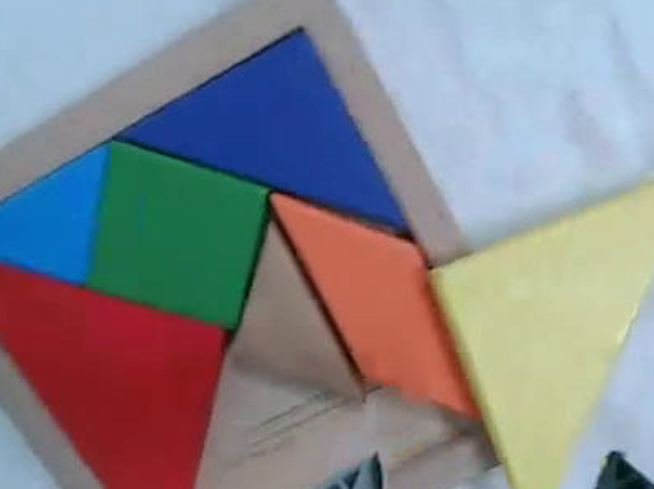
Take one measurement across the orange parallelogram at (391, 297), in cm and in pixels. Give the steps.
True span: about 2.6 cm
Endpoints: (334, 330), (429, 277)
Span in the image = sqrt((429 - 334)^2 + (330 - 277)^2) = 109 px
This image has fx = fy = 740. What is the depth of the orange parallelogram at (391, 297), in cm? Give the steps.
Depth = focal length * true span / span in the image = 740 * 2.6 / 109 = 17.7 cm
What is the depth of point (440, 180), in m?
0.175
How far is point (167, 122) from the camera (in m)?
0.166
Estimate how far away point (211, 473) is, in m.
0.193
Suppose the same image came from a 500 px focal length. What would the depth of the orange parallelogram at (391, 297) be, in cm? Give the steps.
Depth = focal length * true span / span in the image = 500 * 2.6 / 109 = 11.9 cm
